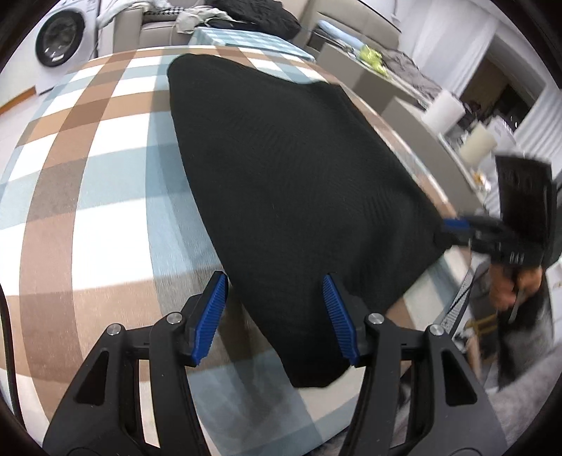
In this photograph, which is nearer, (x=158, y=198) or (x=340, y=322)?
(x=340, y=322)

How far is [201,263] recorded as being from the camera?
15.1cm

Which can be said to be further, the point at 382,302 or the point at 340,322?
the point at 382,302

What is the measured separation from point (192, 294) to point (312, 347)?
88 millimetres

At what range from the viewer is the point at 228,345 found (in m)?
0.12

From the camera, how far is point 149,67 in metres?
0.30

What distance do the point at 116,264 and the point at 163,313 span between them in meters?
0.05

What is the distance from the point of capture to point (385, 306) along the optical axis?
151mm

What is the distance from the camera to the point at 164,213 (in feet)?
0.53

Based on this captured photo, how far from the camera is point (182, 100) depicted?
192 mm

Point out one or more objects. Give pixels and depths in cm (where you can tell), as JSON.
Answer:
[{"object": "washing machine", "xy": [58, 38]}, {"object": "black knit garment", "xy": [299, 175], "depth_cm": 18.1}, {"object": "checked tablecloth", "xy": [105, 210], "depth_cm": 14.3}]

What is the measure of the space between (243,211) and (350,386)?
0.531 ft

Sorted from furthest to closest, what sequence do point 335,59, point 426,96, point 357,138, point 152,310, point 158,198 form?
point 426,96 > point 335,59 > point 357,138 > point 158,198 > point 152,310

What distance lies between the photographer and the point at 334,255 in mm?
154

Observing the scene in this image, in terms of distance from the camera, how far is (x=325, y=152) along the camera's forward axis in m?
0.21

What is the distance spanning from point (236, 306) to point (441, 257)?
0.959 feet

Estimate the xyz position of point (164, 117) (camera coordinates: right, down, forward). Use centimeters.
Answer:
(-13.9, -13.1, 22.6)

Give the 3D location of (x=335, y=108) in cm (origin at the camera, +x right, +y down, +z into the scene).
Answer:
(9.0, -16.4, 27.7)
